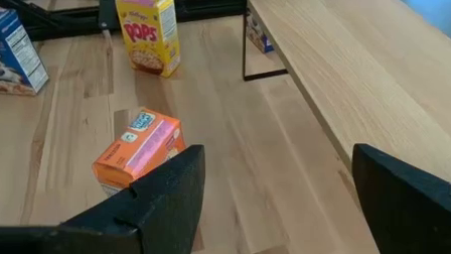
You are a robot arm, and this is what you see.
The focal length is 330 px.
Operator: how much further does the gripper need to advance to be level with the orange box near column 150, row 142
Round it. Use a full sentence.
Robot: Along where the gripper points, the separation between its tips and the orange box near column 150, row 142 is 15 centimeters.
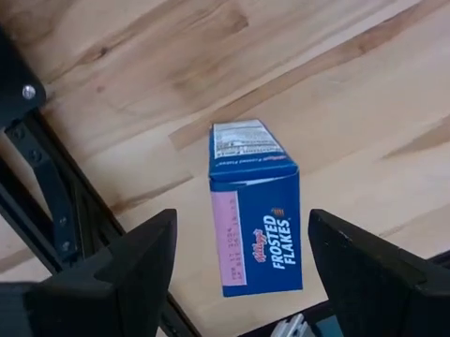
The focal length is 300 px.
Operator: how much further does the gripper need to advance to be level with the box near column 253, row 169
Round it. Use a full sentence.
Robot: Along where the gripper points, the separation between its tips and the box near column 253, row 169 is 4 centimeters.
